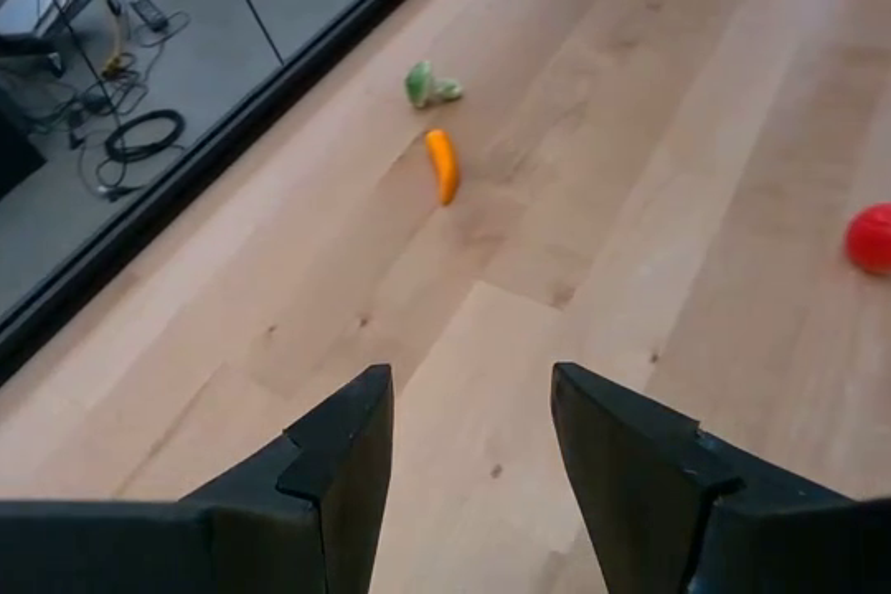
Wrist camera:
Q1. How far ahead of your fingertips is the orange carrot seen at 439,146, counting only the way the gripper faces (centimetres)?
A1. 23.6 centimetres along the approach axis.

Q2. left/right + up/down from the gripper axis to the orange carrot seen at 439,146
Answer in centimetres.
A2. It's 0.1 centimetres to the right and 3.4 centimetres up in the gripper's frame.

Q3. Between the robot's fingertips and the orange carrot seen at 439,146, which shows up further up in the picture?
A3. In the picture, the orange carrot seen at 439,146 appears further up.

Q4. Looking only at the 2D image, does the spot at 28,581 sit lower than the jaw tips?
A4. Yes.

